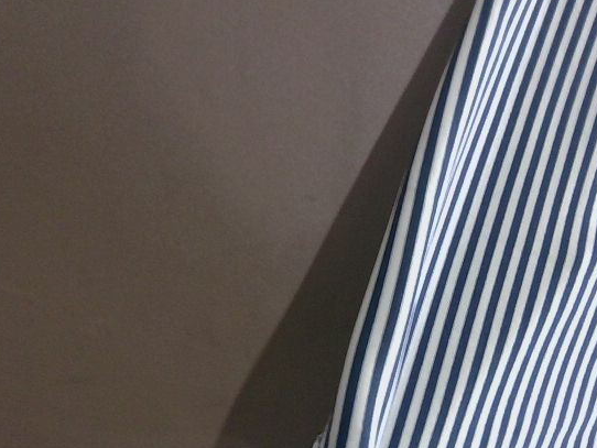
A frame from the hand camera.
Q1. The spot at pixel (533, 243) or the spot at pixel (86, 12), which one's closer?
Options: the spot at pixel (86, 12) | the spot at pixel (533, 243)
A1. the spot at pixel (86, 12)

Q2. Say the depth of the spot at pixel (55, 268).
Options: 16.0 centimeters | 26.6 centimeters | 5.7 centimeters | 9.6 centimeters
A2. 16.0 centimeters

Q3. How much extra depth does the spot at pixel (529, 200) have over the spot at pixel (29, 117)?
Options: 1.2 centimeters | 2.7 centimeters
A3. 2.7 centimeters

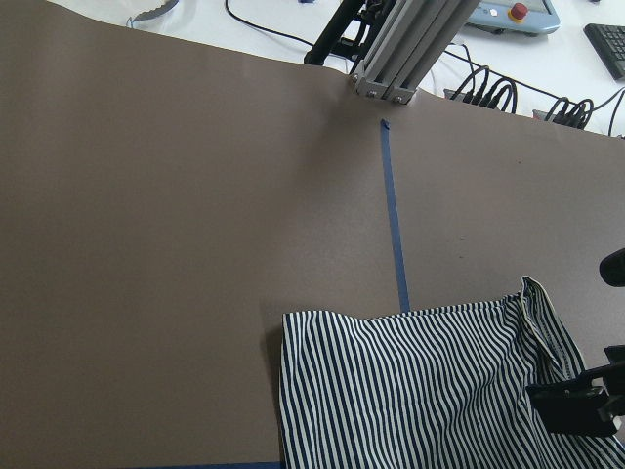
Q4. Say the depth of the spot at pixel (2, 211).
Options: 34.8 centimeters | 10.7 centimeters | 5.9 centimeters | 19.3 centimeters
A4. 34.8 centimeters

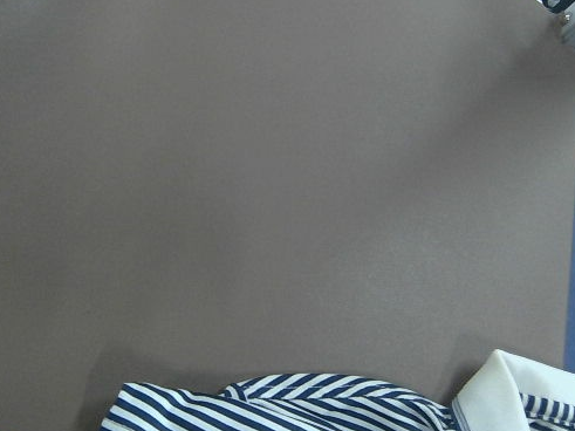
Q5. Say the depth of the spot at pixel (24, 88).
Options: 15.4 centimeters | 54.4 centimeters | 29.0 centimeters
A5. 29.0 centimeters

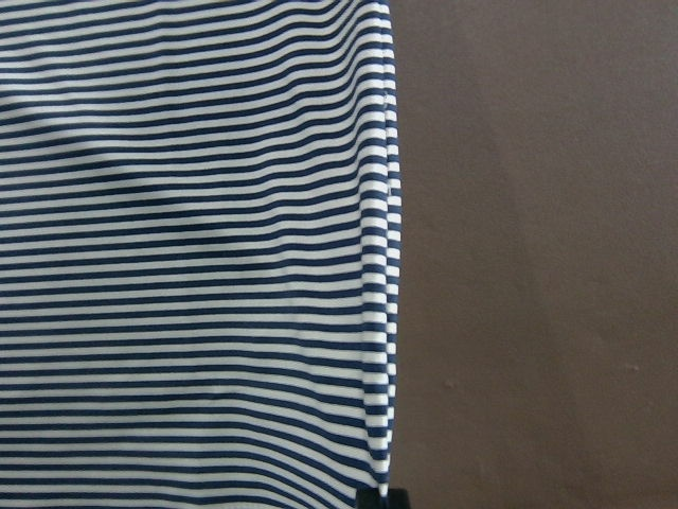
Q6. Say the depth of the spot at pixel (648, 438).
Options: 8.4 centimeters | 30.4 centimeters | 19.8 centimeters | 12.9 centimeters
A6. 19.8 centimeters

